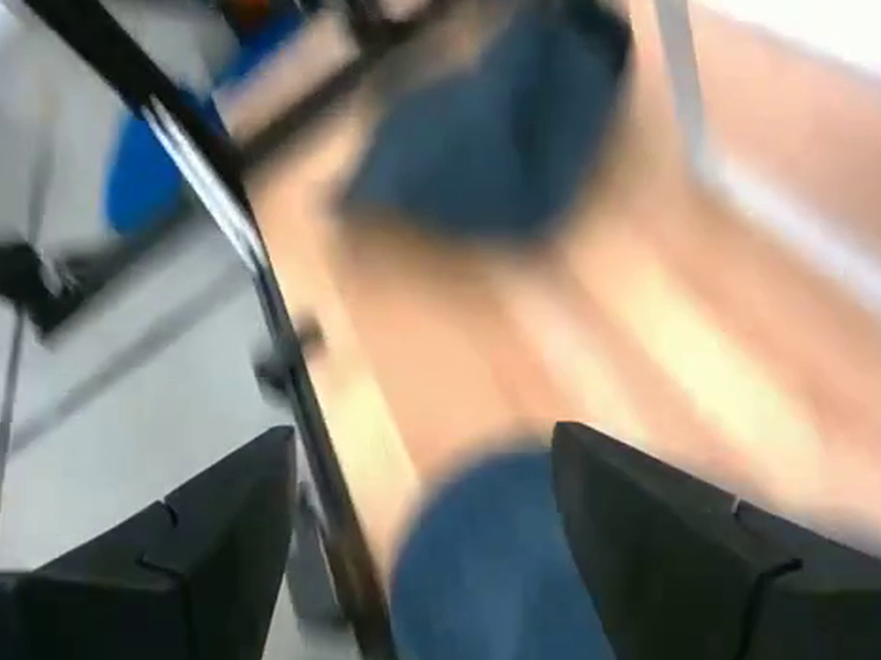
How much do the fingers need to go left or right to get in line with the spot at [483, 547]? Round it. Approximately 2 inches to the right.
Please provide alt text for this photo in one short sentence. A blurred view past two dark gripper fingers shows a dark pole, dark blue objects and a light brown surface.
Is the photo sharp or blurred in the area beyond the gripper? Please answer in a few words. Noticeably blurred
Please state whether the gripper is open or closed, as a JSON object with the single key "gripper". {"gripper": "open"}
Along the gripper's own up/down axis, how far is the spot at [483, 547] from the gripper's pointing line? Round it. You need 5 inches down.
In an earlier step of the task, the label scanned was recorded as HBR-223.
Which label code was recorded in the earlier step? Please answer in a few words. HBR-223
